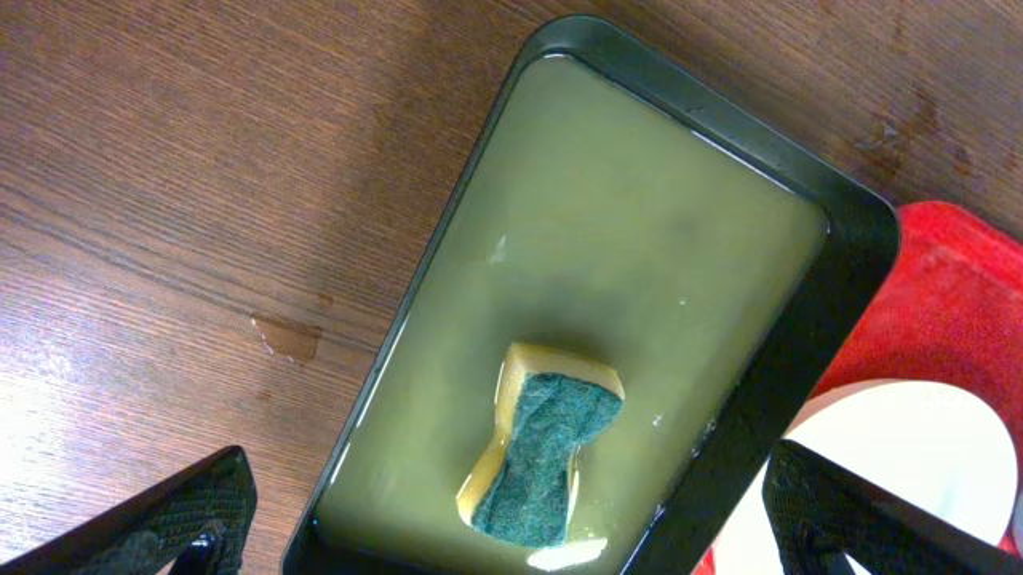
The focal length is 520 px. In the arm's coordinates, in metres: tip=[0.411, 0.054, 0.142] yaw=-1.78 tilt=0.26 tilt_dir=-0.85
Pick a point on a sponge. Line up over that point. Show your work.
Sponge: pixel (560, 390)
Spot straight below the gripper: (461, 281)
Offset right in the image ≈ 0.041 m
Offset up in the image ≈ -0.045 m
Image right, in the arm's axes = (cos(yaw), sin(yaw)) = (cos(-1.78), sin(-1.78)) = (-0.208, -0.978)
Image up, in the arm's axes = (-sin(yaw), cos(yaw)) = (0.978, -0.208)
Move = offset right × image right + offset up × image up = 0.041 × (-0.208, -0.978) + (-0.045) × (0.978, -0.208) = (-0.053, -0.031) m
Goal = tip + move = (0.411, 0.054) + (-0.053, -0.031) = (0.358, 0.023) m
Length of the move = √((-0.053)² + (-0.031)²) = 0.061 m
Lined up before the move (within 0.02 m)? 0.061 ≥ 0.02, so no
